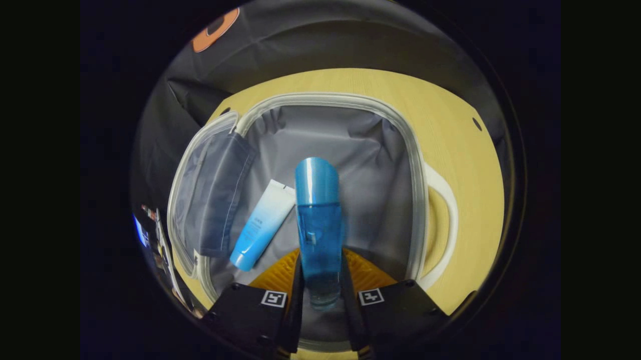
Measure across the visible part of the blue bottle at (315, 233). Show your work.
True size ≈ 3.1 cm
Edge pixels: (299, 235), (342, 231)
Size in pixels = sqrt((342 - 299)^2 + (235 - 231)^2) = 43 px
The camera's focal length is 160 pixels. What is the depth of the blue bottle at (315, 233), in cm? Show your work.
Depth = focal length * true size / size in pixels = 160 * 3.1 / 43 = 11.5 cm
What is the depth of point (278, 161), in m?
0.217
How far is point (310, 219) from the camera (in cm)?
10.9
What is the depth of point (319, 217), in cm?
11.0
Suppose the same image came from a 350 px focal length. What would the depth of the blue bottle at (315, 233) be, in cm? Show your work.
Depth = focal length * true size / size in pixels = 350 * 3.1 / 43 = 25.2 cm
